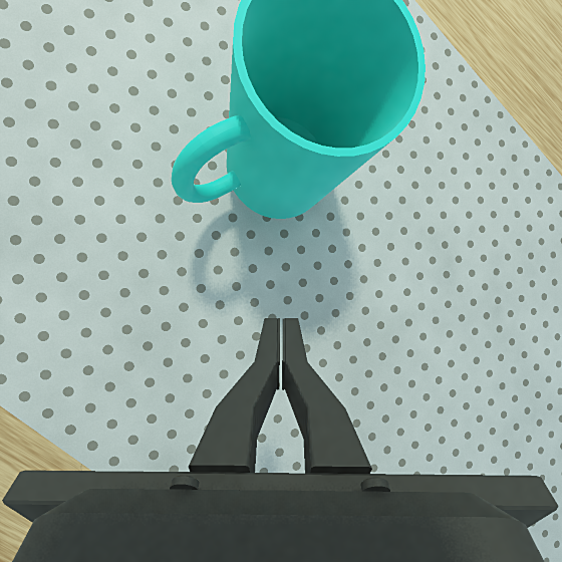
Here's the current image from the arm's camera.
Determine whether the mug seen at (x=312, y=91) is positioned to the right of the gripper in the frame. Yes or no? yes
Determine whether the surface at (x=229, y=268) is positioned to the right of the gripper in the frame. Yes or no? no
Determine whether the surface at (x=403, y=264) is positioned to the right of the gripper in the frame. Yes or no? yes
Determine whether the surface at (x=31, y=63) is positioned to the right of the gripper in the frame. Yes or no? no
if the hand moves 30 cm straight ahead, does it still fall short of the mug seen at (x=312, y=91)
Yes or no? no
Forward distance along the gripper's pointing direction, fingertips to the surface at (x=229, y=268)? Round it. about 10 cm
